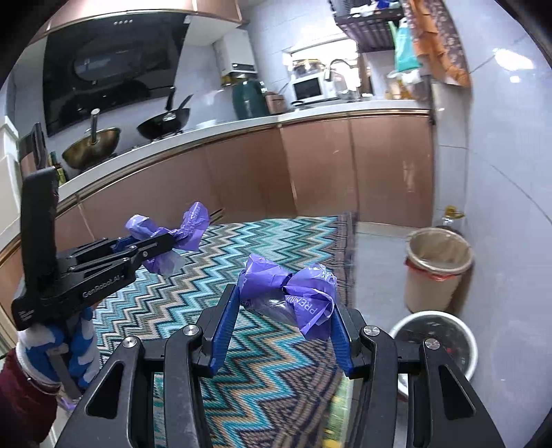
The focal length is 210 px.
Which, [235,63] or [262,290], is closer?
[262,290]

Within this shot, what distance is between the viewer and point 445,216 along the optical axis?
70.8 centimetres

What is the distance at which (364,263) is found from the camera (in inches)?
41.84

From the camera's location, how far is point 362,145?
1.024 metres

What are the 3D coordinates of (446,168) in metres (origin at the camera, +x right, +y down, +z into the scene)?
(0.718, -0.286, 0.686)

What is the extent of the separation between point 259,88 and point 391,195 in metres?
1.119

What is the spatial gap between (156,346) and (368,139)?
119.1 centimetres

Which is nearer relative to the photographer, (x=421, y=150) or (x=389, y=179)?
(x=421, y=150)

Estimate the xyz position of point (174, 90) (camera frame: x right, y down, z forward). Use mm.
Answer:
(-448, -601, 653)

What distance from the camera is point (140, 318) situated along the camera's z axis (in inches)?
13.26

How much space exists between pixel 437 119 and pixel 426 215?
0.571 meters

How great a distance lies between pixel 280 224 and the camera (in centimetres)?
56.1

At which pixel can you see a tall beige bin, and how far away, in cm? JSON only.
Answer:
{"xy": [436, 272], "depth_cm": 52.6}

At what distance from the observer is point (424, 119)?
2.469 ft

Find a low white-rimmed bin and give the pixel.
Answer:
(452,335)

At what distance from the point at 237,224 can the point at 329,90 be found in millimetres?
1411

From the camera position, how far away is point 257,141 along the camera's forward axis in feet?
3.620

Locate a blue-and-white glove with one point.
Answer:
(74, 347)

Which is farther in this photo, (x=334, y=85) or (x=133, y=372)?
(x=334, y=85)

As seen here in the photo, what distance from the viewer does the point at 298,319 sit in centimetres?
9.9
